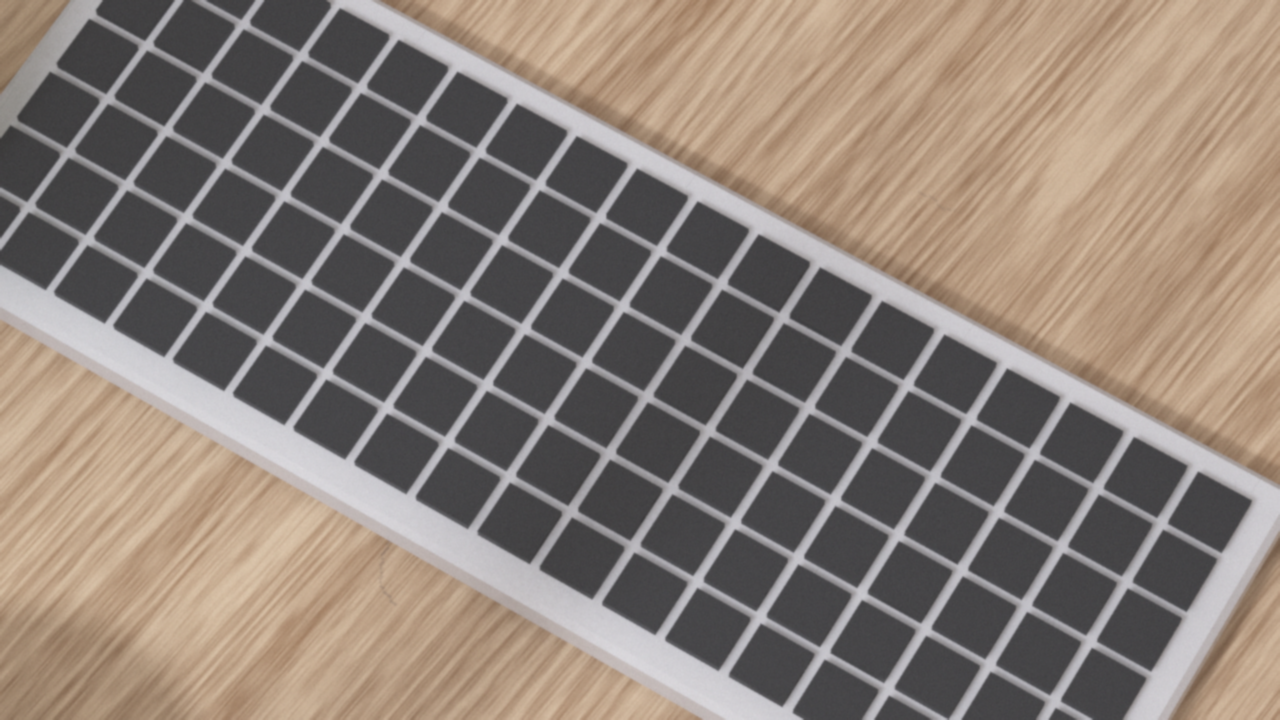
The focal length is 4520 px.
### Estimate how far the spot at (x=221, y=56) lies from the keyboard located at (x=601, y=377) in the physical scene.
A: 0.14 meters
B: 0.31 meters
A: 0.14 meters

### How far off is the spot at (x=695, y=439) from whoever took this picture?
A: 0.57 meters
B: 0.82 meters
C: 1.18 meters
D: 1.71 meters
C: 1.18 meters

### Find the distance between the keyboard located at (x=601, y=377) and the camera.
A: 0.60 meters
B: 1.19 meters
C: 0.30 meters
B: 1.19 meters

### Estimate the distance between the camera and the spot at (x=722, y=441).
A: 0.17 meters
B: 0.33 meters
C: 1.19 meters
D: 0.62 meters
C: 1.19 meters

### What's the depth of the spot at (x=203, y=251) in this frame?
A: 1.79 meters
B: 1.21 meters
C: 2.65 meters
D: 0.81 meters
B: 1.21 meters

